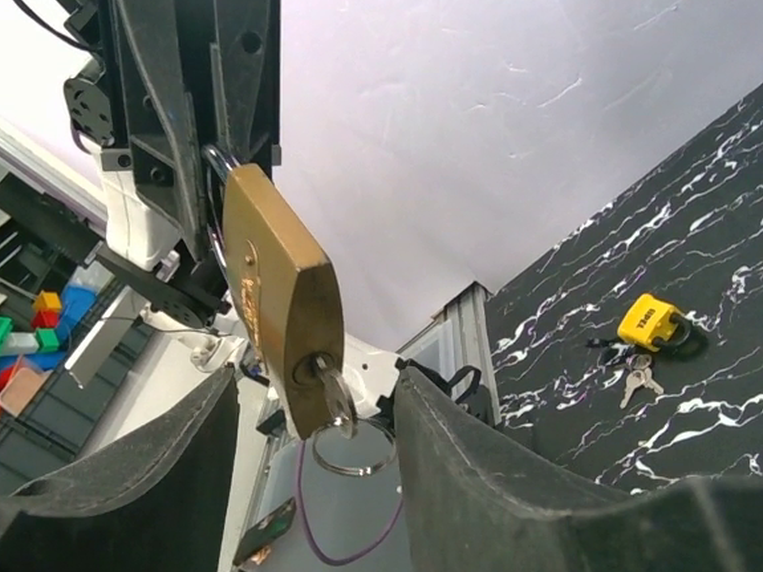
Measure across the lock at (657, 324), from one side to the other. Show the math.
Actual size ≈ 4.6 cm
Edge pixels: (645, 348), (668, 303)
Size in pixels = sqrt((668 - 645)^2 + (348 - 303)^2) = 51 px
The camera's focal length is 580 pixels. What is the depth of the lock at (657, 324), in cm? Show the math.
Distance = focal length * actual size / size in pixels = 580 * 4.6 / 51 = 52.3 cm
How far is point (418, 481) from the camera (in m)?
0.11
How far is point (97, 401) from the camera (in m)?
2.63
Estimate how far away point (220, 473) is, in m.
0.12
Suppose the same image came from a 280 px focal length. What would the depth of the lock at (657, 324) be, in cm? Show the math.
Distance = focal length * actual size / size in pixels = 280 * 4.6 / 51 = 25.3 cm
